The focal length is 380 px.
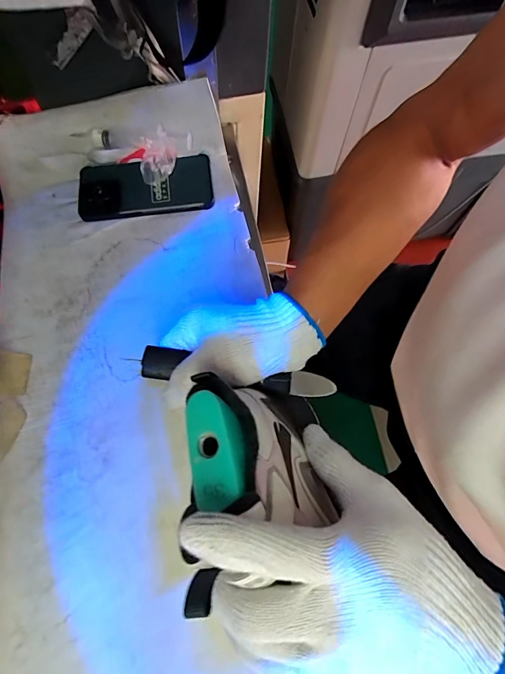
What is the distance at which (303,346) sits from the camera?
318 millimetres

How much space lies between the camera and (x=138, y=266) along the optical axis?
428mm

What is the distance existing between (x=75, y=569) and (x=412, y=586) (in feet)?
0.852

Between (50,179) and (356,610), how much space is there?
52.7 centimetres

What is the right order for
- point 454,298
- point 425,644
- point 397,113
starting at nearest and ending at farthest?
point 425,644
point 454,298
point 397,113

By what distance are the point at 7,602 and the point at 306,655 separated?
25.1 cm

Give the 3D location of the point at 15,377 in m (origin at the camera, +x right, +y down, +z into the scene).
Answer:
(-0.241, 0.040, 0.374)

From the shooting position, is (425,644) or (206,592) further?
(425,644)

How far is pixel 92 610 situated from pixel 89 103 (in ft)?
1.753

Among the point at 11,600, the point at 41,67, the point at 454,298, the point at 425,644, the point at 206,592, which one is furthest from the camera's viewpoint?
the point at 41,67

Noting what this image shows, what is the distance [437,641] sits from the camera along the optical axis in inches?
9.22

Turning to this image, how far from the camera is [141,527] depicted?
0.343m

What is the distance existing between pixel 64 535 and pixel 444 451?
1.055 ft

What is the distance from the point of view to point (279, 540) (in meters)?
0.209

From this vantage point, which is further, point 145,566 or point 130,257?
point 130,257

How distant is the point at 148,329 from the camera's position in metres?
0.406

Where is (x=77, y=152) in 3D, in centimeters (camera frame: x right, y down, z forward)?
(-23.1, -24.3, 46.3)

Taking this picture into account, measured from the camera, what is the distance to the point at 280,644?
22.6cm

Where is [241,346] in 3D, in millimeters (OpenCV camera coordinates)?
(-10, 6, 301)

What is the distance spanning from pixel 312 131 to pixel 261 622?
28.68 inches

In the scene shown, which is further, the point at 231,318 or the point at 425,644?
the point at 231,318

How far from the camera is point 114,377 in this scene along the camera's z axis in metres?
0.384

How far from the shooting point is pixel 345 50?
552mm
